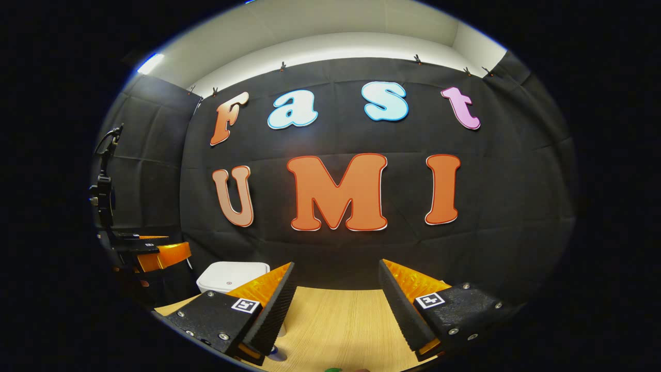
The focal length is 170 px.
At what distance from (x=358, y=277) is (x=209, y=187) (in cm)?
90.5

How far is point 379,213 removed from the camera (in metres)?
0.649

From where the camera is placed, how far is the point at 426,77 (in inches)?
22.64

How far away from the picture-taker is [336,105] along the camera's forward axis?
64.2 centimetres

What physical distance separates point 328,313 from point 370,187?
0.602 m

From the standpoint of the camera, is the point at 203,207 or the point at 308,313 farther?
the point at 203,207

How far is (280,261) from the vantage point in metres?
0.700

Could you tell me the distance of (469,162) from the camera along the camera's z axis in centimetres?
57.5

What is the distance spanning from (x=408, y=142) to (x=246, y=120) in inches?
29.86

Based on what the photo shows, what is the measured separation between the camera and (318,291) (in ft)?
2.119

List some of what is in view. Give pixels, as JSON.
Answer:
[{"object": "bin", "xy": [231, 275]}]

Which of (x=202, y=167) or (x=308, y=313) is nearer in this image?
(x=308, y=313)

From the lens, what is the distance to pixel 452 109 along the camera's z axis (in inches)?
22.28

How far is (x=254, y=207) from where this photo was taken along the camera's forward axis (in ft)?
2.245

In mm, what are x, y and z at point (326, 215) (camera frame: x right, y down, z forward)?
(-17, 115, 667)

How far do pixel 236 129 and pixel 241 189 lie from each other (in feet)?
1.144

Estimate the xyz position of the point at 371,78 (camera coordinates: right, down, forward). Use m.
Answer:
(0.199, -0.614, 0.623)
